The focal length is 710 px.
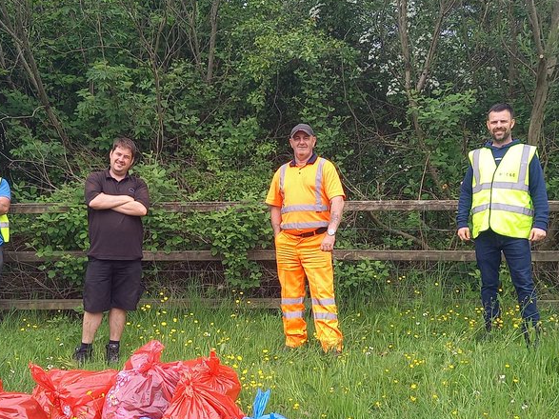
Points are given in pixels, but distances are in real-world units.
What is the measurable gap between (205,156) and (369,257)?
3.30 m

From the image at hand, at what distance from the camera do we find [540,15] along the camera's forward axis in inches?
345

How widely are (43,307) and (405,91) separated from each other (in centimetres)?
522

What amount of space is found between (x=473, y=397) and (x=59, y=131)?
7.26 meters

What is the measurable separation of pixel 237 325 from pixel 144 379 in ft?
7.81

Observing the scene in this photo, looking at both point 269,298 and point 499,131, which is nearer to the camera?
point 499,131

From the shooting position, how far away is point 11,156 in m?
9.75

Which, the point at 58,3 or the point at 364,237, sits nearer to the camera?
the point at 364,237

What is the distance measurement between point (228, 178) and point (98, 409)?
5.04 metres

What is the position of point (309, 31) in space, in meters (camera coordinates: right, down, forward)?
(0.38, -2.37, 9.86)

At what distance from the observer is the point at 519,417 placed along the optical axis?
421 cm

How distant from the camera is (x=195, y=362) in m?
4.48

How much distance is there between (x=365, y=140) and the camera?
9.91 m

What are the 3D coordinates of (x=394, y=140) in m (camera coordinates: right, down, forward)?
(1.52, -0.90, 9.66)

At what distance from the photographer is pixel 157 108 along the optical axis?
993cm

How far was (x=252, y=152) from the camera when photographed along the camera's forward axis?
996 cm

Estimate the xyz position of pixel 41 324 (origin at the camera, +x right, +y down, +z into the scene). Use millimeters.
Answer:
(-2363, 1136, 6824)

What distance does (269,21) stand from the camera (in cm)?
1005

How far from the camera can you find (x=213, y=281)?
728 centimetres

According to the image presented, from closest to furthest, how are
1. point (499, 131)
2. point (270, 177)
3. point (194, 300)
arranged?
point (499, 131) < point (194, 300) < point (270, 177)

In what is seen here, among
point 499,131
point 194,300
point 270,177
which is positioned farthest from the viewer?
point 270,177

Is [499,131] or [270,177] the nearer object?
[499,131]

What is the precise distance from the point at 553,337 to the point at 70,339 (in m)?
4.03
